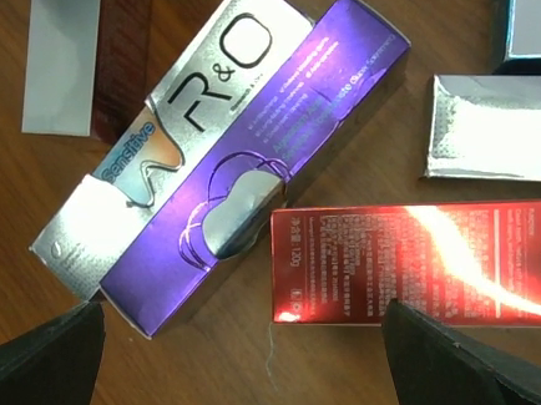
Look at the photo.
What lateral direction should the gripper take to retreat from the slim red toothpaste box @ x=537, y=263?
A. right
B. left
B.

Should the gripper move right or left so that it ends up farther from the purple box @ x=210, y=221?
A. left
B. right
B.

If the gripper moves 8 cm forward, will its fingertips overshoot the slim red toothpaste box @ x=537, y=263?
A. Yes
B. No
A.

